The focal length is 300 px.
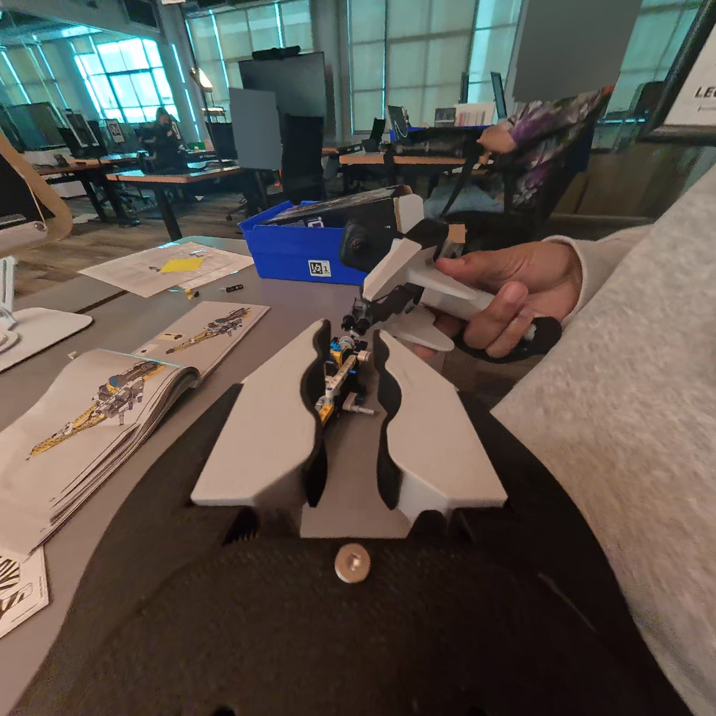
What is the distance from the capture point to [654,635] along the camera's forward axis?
0.113 m

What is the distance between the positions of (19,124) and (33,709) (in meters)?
7.779

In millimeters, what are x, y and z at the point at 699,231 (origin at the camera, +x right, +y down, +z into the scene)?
(164, -61, 144)

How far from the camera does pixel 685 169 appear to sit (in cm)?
295.3

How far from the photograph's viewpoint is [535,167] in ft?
5.160

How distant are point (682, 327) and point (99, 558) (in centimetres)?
22.5

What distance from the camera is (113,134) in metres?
4.480

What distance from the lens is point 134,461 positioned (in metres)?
0.270

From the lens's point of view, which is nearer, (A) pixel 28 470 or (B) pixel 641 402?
(B) pixel 641 402

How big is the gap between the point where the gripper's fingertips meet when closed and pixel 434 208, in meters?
1.841

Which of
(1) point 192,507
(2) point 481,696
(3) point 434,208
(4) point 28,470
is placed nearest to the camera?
(2) point 481,696

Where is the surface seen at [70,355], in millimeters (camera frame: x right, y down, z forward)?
(-376, -3, 393)

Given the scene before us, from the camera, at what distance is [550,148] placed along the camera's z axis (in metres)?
1.526

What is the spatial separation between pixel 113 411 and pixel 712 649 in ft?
1.350

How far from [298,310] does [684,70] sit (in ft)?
2.173

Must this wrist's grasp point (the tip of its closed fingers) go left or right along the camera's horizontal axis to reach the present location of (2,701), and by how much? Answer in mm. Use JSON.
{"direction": "left", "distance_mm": 185}

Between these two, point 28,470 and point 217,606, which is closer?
point 217,606

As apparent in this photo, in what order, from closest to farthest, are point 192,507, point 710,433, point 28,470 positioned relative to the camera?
point 192,507 → point 710,433 → point 28,470

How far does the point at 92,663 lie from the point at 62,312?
0.648 m

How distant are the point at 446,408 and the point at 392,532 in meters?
0.171

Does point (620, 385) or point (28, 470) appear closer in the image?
point (620, 385)

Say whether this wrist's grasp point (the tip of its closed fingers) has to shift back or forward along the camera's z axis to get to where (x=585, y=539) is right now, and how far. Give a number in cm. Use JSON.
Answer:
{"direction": "back", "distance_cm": 9.5}

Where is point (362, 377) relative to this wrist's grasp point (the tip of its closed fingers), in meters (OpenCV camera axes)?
(0.005, 0.038, 0.198)

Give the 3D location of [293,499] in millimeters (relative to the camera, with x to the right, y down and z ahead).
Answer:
(-15, 32, 69)

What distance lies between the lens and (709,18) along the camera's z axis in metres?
0.403

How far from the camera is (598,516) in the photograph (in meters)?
0.138

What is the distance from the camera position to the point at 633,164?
3.199m
